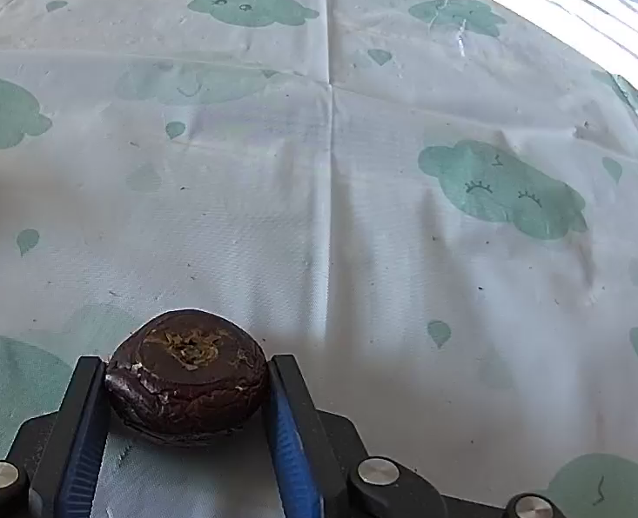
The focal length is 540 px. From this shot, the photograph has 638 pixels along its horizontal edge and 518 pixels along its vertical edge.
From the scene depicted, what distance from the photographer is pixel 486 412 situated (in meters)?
0.14

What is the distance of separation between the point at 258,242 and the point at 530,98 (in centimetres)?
16.2

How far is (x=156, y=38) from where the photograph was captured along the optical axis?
217 millimetres

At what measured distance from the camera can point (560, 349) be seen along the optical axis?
0.15 metres

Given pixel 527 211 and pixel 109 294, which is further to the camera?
pixel 527 211

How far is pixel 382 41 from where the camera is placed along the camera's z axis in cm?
24.4

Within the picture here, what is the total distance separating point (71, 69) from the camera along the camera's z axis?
195mm

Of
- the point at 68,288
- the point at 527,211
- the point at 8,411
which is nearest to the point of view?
the point at 8,411

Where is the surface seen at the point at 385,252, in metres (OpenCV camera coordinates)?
(0.020, -0.002, 0.163)

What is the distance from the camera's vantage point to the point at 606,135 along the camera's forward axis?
0.765 ft

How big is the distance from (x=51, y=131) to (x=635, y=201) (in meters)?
0.24

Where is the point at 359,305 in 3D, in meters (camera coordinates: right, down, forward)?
(0.012, 0.013, 0.150)

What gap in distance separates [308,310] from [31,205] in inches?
3.62

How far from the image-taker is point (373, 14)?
0.857ft

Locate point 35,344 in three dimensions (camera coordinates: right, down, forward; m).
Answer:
(-0.072, 0.023, 0.123)

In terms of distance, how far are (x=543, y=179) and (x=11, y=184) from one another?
0.20m

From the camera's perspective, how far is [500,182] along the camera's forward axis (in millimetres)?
193

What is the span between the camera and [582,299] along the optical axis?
0.546 ft

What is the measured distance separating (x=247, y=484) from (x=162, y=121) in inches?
5.09

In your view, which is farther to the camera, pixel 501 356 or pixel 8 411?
pixel 501 356

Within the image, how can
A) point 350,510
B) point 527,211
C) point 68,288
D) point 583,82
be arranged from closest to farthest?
point 350,510
point 68,288
point 527,211
point 583,82

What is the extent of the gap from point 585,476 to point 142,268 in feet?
0.46

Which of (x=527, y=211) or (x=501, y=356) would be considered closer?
(x=501, y=356)
